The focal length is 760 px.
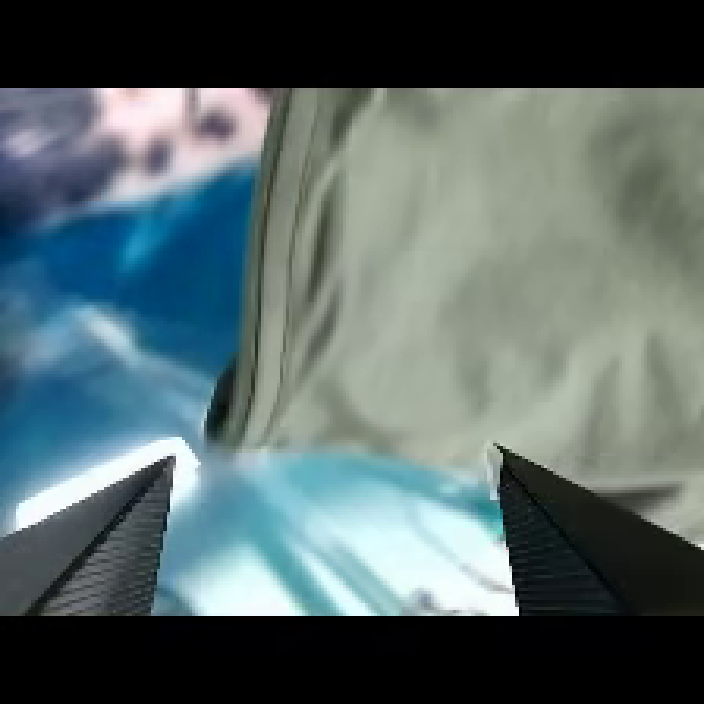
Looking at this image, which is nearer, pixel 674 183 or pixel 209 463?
pixel 209 463

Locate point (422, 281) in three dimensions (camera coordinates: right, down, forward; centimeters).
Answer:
(3.0, -2.6, 23.9)

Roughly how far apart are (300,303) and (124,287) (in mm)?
54

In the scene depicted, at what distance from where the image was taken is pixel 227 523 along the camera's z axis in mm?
237

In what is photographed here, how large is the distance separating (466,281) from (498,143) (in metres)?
0.05

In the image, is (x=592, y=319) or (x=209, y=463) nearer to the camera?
(x=209, y=463)

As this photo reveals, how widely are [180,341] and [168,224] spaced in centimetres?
3.1

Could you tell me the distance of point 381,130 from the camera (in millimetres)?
203

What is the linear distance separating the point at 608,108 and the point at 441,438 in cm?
13.2

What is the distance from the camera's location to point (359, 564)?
29.8cm

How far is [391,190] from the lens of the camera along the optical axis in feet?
0.70

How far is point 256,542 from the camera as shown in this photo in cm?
25.0

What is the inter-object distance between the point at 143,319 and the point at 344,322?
0.213 feet

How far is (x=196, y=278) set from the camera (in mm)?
189

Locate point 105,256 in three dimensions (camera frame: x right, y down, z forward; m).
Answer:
(-0.051, -0.024, 0.172)

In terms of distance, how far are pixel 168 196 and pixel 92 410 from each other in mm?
55

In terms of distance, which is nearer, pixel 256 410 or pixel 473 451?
pixel 256 410

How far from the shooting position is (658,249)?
32.7 centimetres

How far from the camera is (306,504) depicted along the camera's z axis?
25.8cm

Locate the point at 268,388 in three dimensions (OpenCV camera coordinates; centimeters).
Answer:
(-1.7, 0.7, 21.9)

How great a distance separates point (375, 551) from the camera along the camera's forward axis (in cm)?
30.2
